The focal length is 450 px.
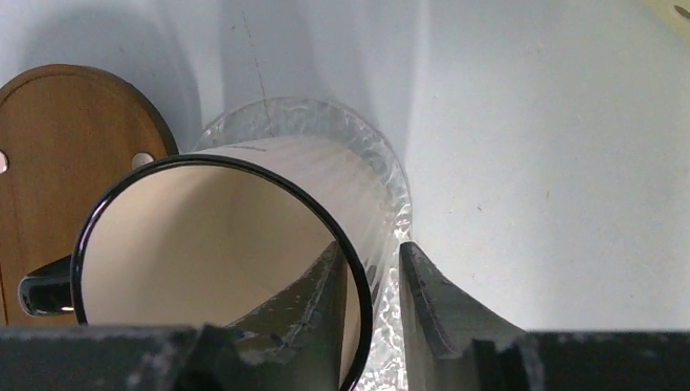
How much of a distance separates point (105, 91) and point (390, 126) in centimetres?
12.6

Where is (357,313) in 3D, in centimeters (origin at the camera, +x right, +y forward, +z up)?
(0.4, 12.2, -3.2)

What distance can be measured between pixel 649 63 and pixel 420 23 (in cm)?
9.6

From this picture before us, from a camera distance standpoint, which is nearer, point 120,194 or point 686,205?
point 120,194

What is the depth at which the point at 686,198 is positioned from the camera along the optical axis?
183mm

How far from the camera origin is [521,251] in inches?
7.96

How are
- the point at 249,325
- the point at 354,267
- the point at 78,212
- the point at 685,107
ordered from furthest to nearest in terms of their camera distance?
the point at 78,212 → the point at 685,107 → the point at 354,267 → the point at 249,325

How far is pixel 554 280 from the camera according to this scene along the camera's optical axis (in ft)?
0.662

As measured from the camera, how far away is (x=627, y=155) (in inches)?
7.29

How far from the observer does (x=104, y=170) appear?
210 millimetres

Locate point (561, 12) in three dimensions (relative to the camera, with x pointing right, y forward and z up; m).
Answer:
(0.090, 0.181, 0.076)

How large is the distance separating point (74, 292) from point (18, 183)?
0.392ft

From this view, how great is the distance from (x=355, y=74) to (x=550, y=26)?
8.5 centimetres

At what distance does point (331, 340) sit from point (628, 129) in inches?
6.36

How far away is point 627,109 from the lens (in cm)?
18.2

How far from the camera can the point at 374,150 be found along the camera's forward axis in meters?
0.208

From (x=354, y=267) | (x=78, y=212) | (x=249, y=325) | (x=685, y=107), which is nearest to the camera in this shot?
(x=249, y=325)

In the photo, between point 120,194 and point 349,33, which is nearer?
point 120,194

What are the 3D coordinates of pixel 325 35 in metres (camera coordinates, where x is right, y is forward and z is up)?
(-0.009, 0.203, 0.072)

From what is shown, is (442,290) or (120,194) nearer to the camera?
(442,290)

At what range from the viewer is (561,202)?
19.5 centimetres

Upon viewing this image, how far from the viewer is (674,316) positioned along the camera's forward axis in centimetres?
19.3

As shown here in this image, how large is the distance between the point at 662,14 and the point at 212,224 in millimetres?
200
